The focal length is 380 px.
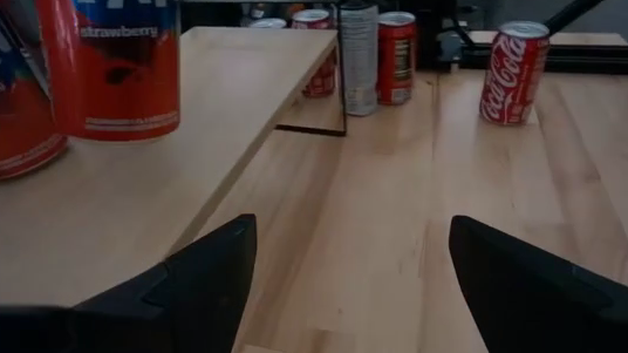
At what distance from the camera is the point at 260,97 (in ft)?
1.057

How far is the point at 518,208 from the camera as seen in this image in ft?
1.280

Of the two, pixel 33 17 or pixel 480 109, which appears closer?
pixel 33 17

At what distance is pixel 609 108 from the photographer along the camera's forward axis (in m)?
0.514

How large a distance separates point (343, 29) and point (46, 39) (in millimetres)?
360

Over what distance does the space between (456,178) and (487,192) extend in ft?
0.124

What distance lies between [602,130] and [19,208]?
61.3 cm

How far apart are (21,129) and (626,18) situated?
2.996 metres

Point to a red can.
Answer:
[122, 41]

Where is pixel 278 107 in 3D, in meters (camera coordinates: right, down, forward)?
(-0.029, -0.056, 0.308)

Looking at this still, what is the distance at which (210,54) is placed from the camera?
41.3 cm

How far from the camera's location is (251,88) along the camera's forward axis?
338mm

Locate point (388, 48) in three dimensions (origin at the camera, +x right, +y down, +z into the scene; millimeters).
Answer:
(102, -176, 515)

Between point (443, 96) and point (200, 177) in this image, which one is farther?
point (443, 96)

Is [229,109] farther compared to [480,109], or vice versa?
[480,109]

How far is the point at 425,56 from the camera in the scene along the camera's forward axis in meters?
0.645

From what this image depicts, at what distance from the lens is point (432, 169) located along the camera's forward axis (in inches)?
17.73

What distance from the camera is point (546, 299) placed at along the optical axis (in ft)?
0.221
